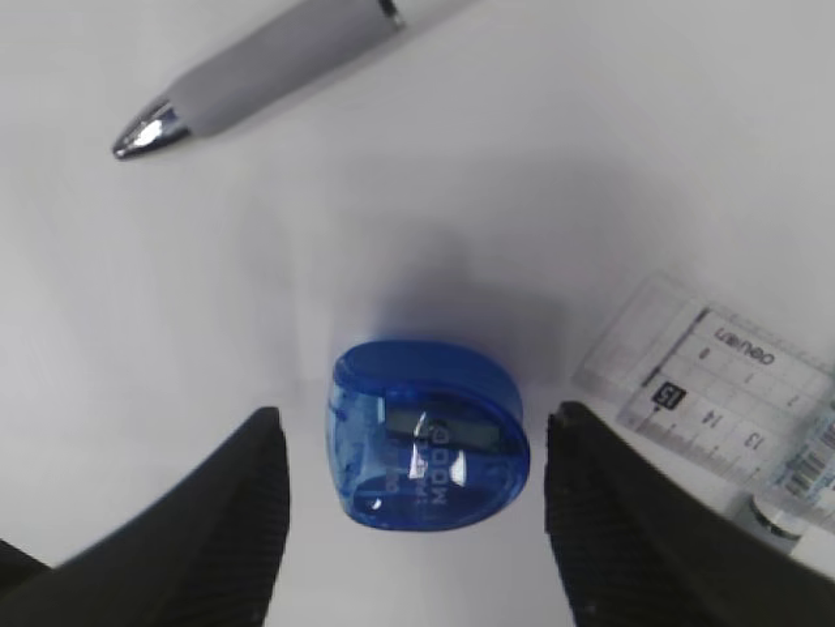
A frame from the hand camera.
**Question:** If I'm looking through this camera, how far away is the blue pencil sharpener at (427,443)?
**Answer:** I'd estimate 0.122 m.

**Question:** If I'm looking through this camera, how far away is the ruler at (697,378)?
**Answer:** I'd estimate 0.119 m.

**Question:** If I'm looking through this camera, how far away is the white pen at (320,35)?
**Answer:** I'd estimate 0.102 m.

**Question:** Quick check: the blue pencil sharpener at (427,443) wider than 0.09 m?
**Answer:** No.

